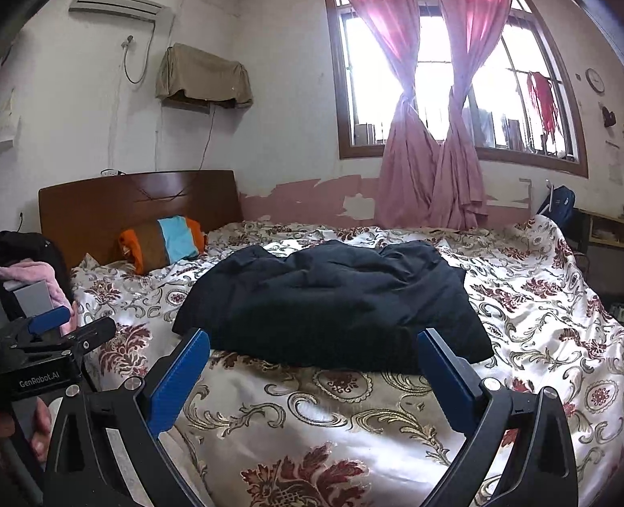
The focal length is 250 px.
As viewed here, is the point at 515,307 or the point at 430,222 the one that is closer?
the point at 515,307

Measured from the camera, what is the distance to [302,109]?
5.030 feet

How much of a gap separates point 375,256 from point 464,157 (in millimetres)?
1169

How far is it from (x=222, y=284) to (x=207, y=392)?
0.711 feet

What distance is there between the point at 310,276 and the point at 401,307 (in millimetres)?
147

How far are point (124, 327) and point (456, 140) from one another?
1637 mm

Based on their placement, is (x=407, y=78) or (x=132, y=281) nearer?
(x=132, y=281)

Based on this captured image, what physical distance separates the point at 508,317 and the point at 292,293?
459 millimetres

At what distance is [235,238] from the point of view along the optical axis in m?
1.517

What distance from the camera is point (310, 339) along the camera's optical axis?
32.1cm

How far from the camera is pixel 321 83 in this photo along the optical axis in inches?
56.21

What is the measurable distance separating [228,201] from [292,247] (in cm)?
106.1

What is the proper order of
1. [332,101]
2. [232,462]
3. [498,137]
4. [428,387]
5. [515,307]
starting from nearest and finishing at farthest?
[232,462], [428,387], [515,307], [498,137], [332,101]

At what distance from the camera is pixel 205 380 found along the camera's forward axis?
31.2 centimetres

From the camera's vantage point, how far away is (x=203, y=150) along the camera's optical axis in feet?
5.163

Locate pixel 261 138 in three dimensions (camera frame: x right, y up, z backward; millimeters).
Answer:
(-376, 870, -1714)

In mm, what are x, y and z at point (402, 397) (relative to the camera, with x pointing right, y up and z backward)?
(114, -179, -259)

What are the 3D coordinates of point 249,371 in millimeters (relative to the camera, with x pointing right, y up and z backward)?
(-89, -167, -318)

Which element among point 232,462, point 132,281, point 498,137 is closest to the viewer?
point 232,462

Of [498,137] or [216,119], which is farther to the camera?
[216,119]

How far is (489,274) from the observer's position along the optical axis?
2.123 ft

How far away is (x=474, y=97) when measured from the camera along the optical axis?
104.4 cm

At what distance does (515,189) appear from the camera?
3.475ft
